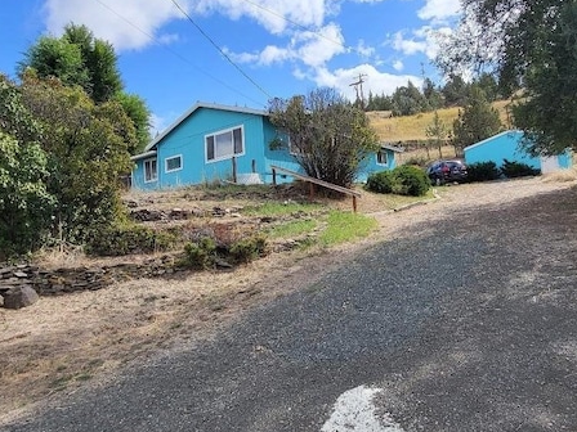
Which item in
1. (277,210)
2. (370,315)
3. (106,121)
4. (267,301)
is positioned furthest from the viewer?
(277,210)

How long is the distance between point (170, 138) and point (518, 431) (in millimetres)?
21275

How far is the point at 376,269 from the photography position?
702 cm

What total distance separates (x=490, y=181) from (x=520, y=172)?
3249 millimetres

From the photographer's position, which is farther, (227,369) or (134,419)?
(227,369)

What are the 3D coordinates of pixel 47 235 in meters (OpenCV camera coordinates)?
(-4.49, 0.36, 8.83)

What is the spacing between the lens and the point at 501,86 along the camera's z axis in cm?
1090

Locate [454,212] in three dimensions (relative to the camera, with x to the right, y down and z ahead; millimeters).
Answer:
(4300, -92, 11901)

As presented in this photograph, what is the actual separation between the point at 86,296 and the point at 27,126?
3528mm

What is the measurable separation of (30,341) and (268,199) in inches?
340

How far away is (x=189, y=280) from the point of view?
7.71m

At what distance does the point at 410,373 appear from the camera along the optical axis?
3.68m

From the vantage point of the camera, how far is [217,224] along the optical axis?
983cm

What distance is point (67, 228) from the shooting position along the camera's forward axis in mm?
9148

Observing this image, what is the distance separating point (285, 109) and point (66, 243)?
8533 millimetres

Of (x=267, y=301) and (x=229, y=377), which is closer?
(x=229, y=377)

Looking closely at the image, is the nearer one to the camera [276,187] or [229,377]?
[229,377]

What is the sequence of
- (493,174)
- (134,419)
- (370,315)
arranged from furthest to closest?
(493,174) → (370,315) → (134,419)

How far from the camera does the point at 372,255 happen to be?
7.94m

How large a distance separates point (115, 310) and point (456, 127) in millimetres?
40010

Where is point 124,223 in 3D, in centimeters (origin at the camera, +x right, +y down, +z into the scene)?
(-338, 13, 970)

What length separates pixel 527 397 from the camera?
3.12m

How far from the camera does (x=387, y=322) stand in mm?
4910
